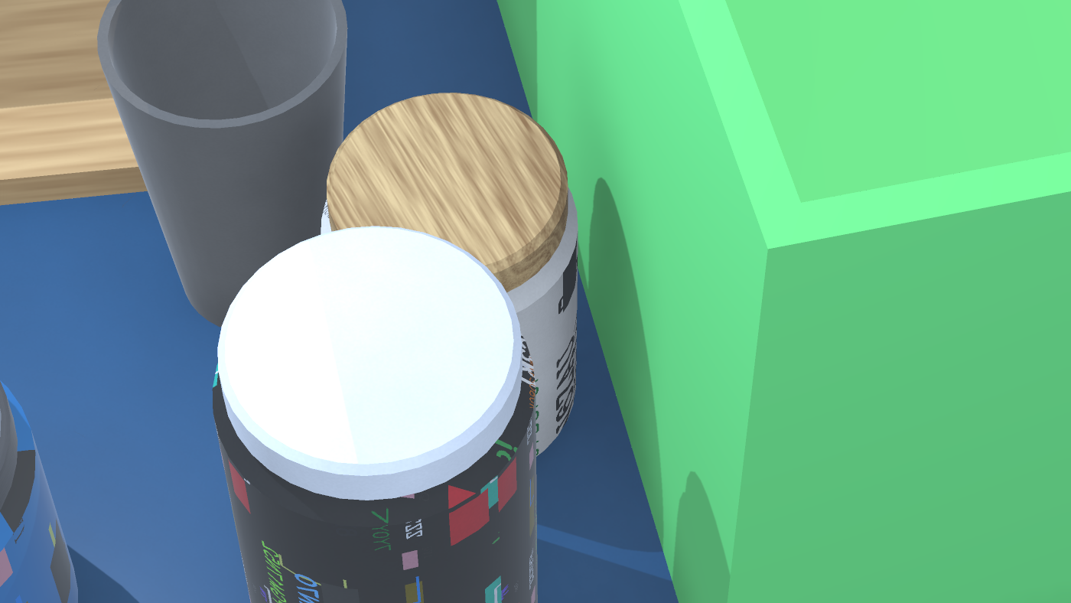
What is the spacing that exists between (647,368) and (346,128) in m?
0.178

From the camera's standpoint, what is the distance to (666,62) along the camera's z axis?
23.67 inches

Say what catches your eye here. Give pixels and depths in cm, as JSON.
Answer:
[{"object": "jar", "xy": [379, 425], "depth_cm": 60.0}]

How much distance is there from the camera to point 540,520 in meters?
0.749

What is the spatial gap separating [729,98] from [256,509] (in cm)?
16.2

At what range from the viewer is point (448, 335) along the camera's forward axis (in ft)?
2.018

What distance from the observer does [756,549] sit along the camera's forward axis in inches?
25.06

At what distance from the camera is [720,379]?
610mm

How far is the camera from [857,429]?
60.1cm

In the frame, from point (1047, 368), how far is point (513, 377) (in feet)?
0.419

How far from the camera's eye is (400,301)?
24.45 inches

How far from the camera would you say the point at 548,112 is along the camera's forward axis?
2.632 ft

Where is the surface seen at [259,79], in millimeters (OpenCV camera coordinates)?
(-84, -68, 770)

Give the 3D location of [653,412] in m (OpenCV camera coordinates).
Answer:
(0.034, 0.032, 0.713)

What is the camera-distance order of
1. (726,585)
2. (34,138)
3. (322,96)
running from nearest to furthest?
(726,585)
(322,96)
(34,138)

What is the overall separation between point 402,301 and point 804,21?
0.288 metres

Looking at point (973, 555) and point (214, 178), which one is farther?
point (214, 178)

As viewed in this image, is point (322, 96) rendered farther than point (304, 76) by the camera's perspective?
No
